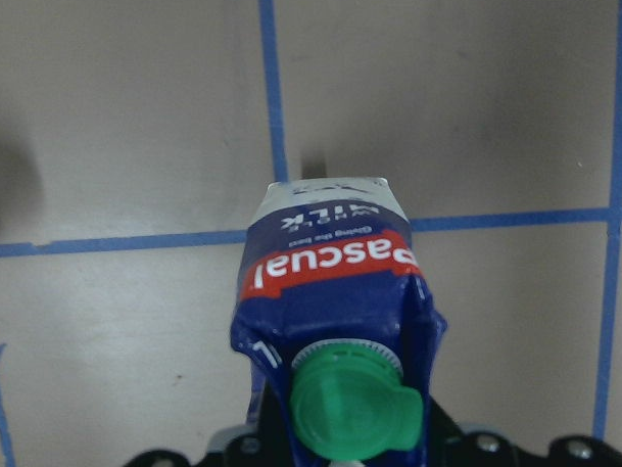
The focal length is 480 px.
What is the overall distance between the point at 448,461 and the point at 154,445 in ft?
1.135

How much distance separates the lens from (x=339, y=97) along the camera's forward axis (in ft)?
1.069

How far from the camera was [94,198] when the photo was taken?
343mm

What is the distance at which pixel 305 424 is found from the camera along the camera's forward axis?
127mm

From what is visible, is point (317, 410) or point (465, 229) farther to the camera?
point (465, 229)

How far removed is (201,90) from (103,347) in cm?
21.1

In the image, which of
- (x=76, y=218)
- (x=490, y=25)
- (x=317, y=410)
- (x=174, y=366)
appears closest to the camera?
(x=317, y=410)

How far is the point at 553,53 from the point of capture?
1.045 ft

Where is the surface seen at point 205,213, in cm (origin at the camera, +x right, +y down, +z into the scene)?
(-7.6, -1.5, 34.4)

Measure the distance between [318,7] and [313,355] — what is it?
256 mm

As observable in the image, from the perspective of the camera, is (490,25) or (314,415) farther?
(490,25)

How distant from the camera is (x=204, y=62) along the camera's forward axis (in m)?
0.321

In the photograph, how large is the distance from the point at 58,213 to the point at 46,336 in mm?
100

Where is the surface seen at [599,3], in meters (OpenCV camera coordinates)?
(0.190, -0.152, 0.311)

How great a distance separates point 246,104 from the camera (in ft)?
1.074

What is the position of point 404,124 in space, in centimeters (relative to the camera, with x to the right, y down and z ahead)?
(6.5, -7.6, 33.0)

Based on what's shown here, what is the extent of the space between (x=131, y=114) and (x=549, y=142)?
29.2cm

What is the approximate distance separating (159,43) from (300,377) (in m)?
0.270

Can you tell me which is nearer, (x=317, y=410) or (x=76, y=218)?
(x=317, y=410)

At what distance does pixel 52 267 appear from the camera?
0.355 meters

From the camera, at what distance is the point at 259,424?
123 millimetres

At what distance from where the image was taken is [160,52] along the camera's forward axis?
12.59 inches

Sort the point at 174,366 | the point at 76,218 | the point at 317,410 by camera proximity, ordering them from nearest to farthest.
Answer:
1. the point at 317,410
2. the point at 76,218
3. the point at 174,366
